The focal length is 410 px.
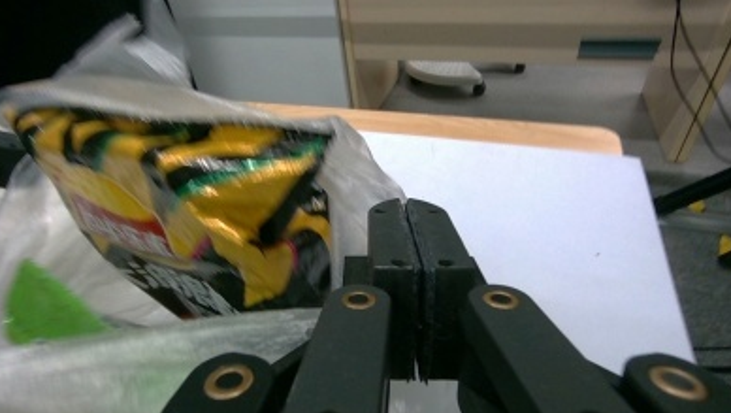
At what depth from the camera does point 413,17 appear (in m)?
1.403

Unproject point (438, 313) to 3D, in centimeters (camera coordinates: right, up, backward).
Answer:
(1.4, -2.1, -7.9)

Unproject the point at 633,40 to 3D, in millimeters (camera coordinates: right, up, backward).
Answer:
(801, 495, -1207)

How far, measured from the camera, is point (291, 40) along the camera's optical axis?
1559mm

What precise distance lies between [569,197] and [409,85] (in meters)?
1.794

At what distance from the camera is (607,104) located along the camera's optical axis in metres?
1.703

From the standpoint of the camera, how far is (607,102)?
1722 mm

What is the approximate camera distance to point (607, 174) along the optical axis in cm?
38.7

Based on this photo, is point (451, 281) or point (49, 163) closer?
point (451, 281)

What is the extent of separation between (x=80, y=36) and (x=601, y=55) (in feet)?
5.476

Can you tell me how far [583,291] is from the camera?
0.286 meters

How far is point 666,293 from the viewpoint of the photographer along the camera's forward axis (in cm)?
27.9

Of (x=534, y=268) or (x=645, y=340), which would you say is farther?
(x=534, y=268)

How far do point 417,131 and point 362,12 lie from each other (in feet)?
3.621

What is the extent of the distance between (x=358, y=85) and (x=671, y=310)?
4.923 feet

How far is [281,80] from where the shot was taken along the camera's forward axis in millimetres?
1685

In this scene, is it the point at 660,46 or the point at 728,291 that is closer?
the point at 728,291
